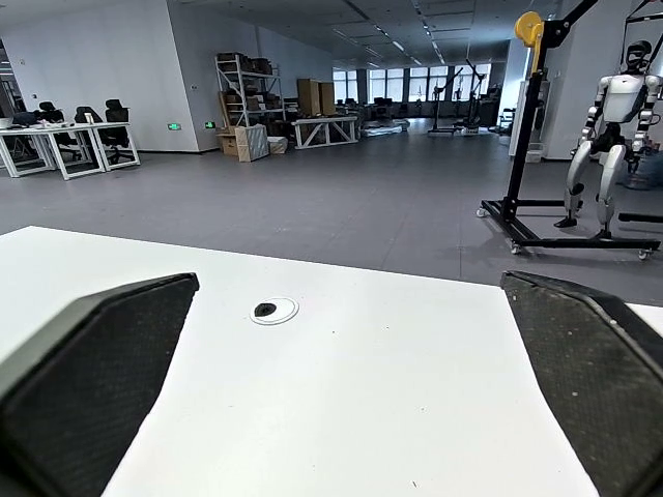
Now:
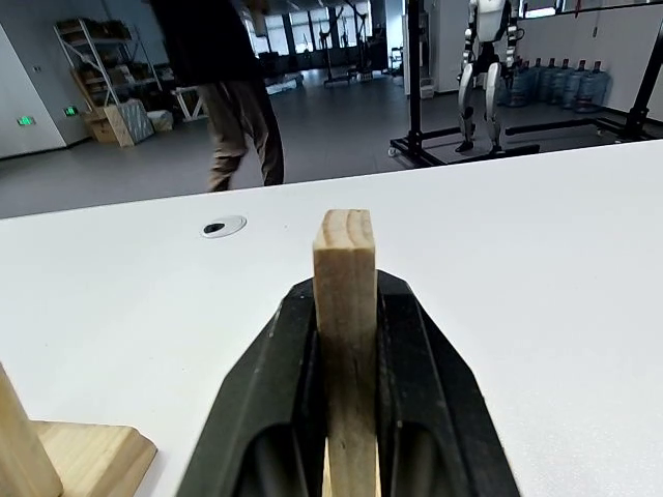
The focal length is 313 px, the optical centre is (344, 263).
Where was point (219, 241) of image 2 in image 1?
[261, 330]
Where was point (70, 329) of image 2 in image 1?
hidden
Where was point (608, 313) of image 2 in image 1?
out of view
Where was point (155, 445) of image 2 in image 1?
out of view
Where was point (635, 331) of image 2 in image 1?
out of view
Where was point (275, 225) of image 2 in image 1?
[322, 324]
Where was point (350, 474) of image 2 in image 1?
out of view
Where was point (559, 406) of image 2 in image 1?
out of view
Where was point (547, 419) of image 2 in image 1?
out of view
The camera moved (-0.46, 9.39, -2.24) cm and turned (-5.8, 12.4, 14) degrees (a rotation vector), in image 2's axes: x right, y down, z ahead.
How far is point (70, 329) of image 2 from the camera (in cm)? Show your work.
In image 1: hidden, so can't triangulate
Estimated depth ≈ 27.0 cm
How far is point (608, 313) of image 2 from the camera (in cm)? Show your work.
In image 1: out of view, so can't triangulate
Estimated depth ≈ 21.5 cm
